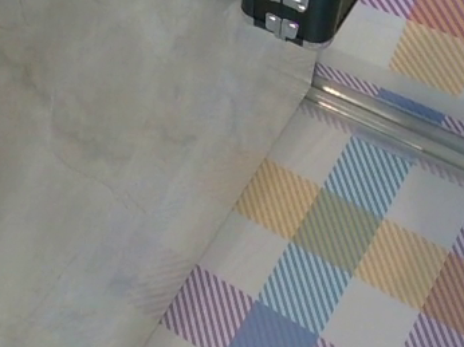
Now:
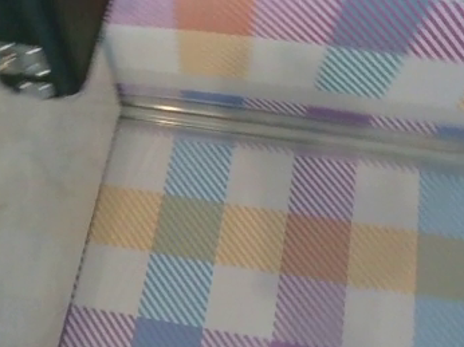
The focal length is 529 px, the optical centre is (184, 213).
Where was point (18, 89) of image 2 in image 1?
[261, 20]
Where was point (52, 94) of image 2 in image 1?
[293, 36]
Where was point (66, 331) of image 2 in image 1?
[183, 288]
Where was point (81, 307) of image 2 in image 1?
[203, 270]
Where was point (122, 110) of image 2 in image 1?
[309, 90]
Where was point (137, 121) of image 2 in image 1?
[319, 106]
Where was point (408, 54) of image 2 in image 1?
out of view
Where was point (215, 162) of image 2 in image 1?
[387, 173]
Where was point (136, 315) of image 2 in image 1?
[255, 298]
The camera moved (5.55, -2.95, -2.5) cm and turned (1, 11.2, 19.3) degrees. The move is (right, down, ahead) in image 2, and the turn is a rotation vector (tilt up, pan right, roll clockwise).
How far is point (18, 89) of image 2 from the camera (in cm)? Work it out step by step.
In image 1: (261, 20)
Lens distortion: small
Without the rotation = (261, 20) rotated by (-1, -11.2, -19.3) degrees = (93, 33)
Disparity in x = 93 - 18 = 75 px
Pixels from centre = 93 - 184 = -91 px
Depth = (focal length * move right - pixels from centre * move ahead) / disparity = (529 * 5.55 - (-91) * (-2.5)) / 75 = (2935.95 - 227.5) / 75 = 2708.45 / 75 = 36.1 cm
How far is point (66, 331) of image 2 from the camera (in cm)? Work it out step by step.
In image 1: (183, 288)
Lens distortion: small
Without the rotation = (183, 288) rotated by (-1, -11.2, -19.3) degrees = (107, 312)
Disparity in x = 107 - 66 = 41 px
Pixels from centre = 107 - 184 = -77 px
Depth = (focal length * move right - pixels from centre * move ahead) / disparity = (529 * 5.55 - (-77) * (-2.5)) / 41 = (2935.95 - 192.5) / 41 = 2743.45 / 41 = 66.9 cm
